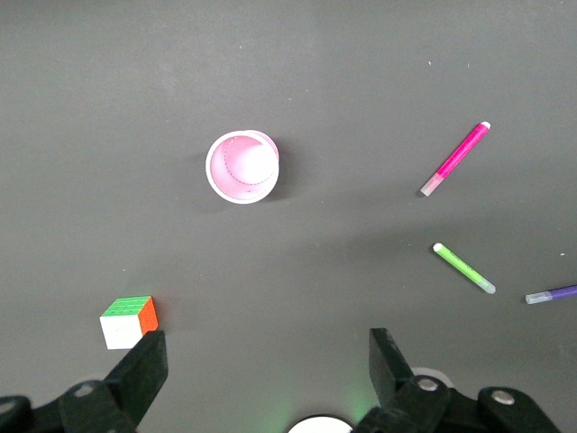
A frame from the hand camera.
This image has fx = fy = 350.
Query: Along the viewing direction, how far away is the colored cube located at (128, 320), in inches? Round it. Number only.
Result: 21
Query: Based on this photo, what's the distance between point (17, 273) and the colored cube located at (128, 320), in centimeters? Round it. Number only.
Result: 22
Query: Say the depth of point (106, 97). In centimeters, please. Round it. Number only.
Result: 50
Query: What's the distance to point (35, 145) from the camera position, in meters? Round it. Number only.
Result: 0.52
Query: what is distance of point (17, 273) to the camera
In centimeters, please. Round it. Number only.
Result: 58
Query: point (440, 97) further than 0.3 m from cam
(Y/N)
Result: Y
